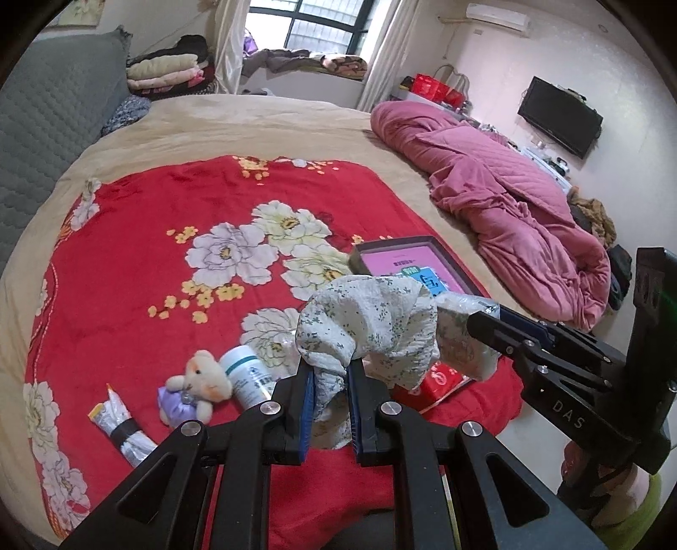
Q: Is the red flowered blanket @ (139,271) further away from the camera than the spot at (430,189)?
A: No
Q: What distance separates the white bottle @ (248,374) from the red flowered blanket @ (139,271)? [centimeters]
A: 26.7 cm
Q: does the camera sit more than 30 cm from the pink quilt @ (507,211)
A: Yes
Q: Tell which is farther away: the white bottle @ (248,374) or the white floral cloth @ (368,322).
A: The white bottle
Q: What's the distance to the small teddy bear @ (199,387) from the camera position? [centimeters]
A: 23.4 cm
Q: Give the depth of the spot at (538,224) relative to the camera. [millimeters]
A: 592 mm
